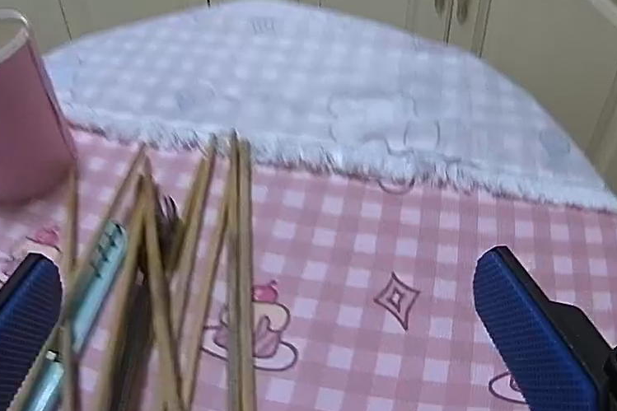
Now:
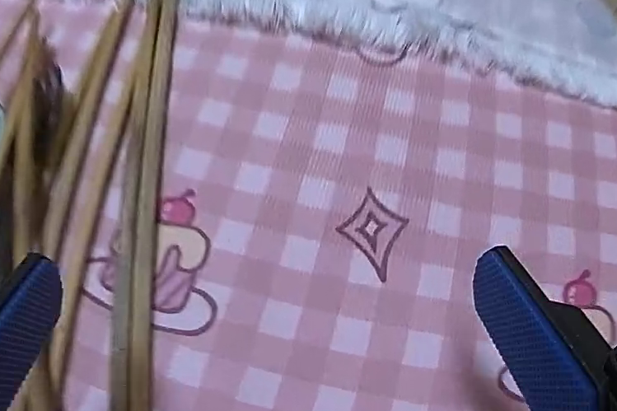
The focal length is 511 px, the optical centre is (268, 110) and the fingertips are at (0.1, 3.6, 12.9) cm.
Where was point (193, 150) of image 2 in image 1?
[272, 254]
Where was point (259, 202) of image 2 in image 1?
[320, 285]
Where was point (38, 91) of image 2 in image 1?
[157, 217]
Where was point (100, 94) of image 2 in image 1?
[201, 218]
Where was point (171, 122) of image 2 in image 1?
[255, 236]
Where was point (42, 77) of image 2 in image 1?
[157, 206]
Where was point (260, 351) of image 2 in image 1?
[328, 377]
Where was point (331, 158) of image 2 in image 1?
[366, 255]
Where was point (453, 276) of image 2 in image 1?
[453, 324]
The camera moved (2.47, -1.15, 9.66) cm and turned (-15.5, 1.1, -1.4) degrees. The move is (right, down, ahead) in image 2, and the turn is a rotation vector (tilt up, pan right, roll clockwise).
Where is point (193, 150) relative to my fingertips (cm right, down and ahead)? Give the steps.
Match in image 1: (272, 254)
Lens distortion: small
With the camera's turn undone = (272, 254) rotated by (15.5, -1.1, 1.4) degrees = (260, 112)
Disparity in x = 260 - 193 = 67 px
Pixels from centre = 260 - 268 = -8 px
Depth = (focal length × move right - pixels from centre × move ahead) / disparity = (511 × 2.47 - (-8) × 9.66) / 67 = (1262.17 - (-77.28)) / 67 = 1339.45 / 67 = 20.0 cm
Right of the camera = (x - centre x) × depth / focal length = (193 - 268) × 20.0 / 511 = -2.9 cm
Down from the camera = (y - centre y) × depth / focal length = (150 - 110) × 20.0 / 511 = 1.6 cm
From the fingertips = (right, down, depth) - fingertips = (-2.9, 1.6, 20.0) - (0.1, 3.6, 12.9) = (-3.0, -2.0, 7.1) cm
If I closed now, would that point be between the fingertips? no
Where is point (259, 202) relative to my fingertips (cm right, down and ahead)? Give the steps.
Match in image 1: (320, 285)
Lens distortion: too large to triangulate
Estimated depth ≈ 18.4 cm
Right of the camera = (x - centre x) × depth / focal length = (259 - 268) × 18.4 / 511 = -0.3 cm
Down from the camera = (y - centre y) × depth / focal length = (202 - 110) × 18.4 / 511 = 3.3 cm
From the fingertips = (right, down, depth) - fingertips = (-0.3, 3.3, 18.4) - (0.1, 3.6, 12.9) = (-0.4, -0.3, 5.5) cm
If I closed now, would that point be between the fingertips? no
